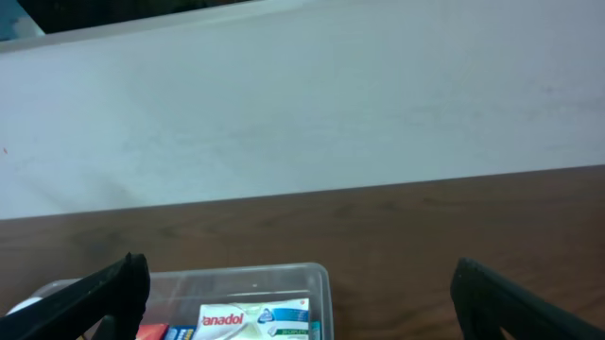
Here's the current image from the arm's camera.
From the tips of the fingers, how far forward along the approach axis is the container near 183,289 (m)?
0.179
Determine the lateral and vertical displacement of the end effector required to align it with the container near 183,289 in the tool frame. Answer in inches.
5.1 to the left; 7.5 down
